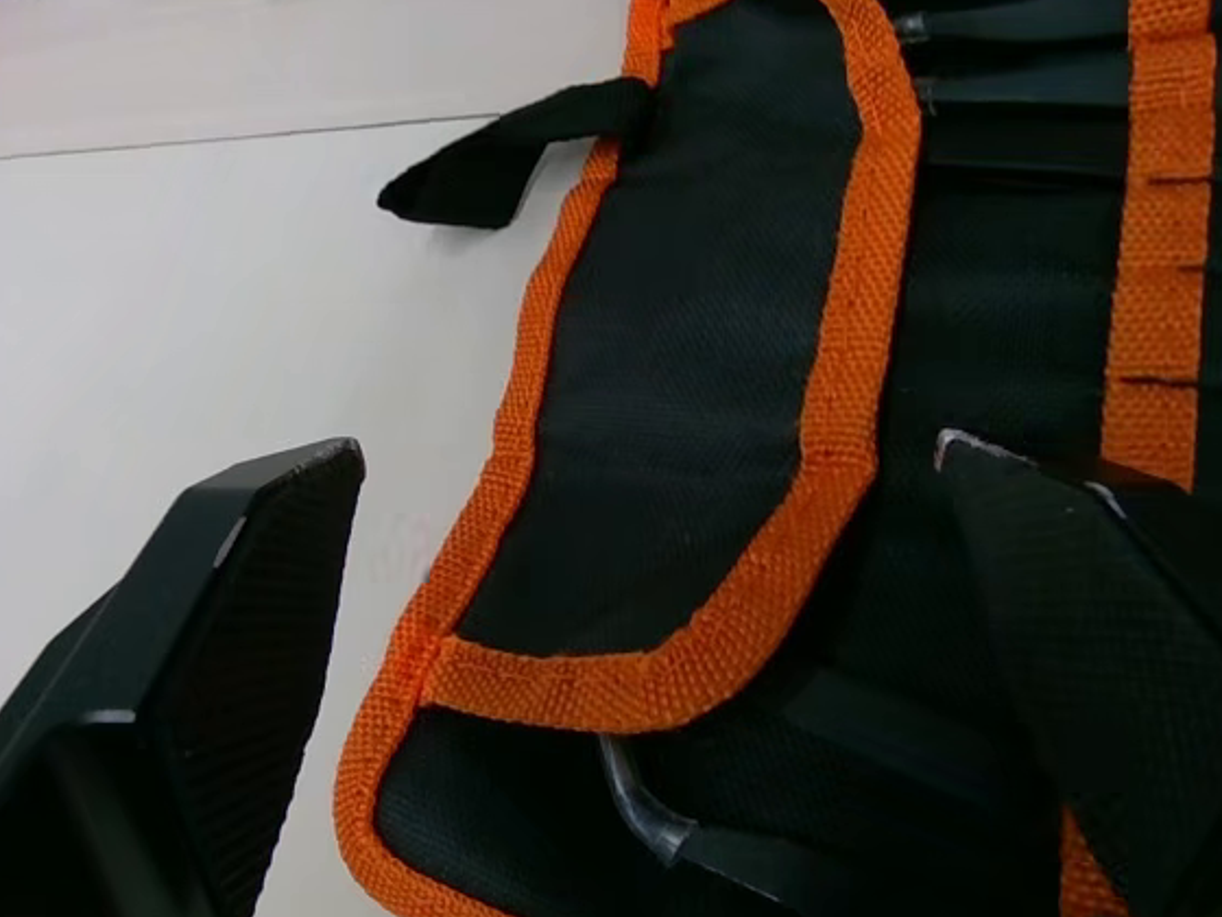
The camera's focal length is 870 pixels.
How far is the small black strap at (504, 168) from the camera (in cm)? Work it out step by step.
Real span ≈ 5.7 cm
Opposite edges: (415, 222), (647, 83)
Span in pixels = √((647 − 415)² + (222 − 83)²) = 270 px
Depth = focal length × real span ÷ span in pixels = 870 × 5.7 ÷ 270 = 18.4 cm
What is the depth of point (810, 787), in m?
0.103
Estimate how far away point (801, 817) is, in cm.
10.2
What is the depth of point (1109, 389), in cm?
11.0
